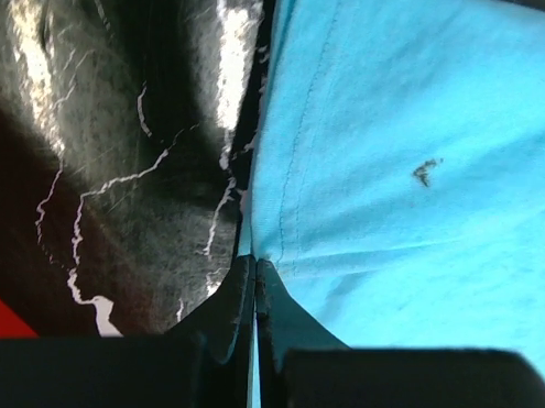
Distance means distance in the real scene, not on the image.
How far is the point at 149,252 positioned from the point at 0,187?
0.178 ft

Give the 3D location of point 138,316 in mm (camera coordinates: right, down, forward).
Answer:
(-56, 47, 178)

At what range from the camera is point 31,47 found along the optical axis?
4.50 inches

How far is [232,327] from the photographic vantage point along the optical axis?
0.275 ft

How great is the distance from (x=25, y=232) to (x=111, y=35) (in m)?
0.073

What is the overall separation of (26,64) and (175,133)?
4.6cm

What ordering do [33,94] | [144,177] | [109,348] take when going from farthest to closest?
[144,177] > [33,94] > [109,348]

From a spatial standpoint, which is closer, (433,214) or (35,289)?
(35,289)

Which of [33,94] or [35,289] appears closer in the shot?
[33,94]

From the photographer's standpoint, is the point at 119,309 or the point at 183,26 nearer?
the point at 183,26

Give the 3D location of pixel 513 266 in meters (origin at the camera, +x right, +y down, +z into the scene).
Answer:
(0.124, 0.032, 0.221)

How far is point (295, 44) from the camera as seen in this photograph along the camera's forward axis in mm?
133

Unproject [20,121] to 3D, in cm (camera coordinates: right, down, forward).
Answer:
(-7.4, -2.4, 12.4)

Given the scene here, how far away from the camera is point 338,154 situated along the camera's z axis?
6.21 inches

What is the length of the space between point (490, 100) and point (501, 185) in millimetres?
43

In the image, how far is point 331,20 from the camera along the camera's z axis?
0.434 ft

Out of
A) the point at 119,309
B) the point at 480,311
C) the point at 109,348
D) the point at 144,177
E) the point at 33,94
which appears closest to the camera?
the point at 109,348

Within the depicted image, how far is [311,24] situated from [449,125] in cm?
6.8

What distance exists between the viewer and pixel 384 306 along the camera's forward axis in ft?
0.695

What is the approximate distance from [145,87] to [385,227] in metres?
0.109

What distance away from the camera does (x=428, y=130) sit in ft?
0.530

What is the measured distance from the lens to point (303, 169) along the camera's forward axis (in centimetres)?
15.7

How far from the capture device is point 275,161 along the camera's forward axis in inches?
6.02
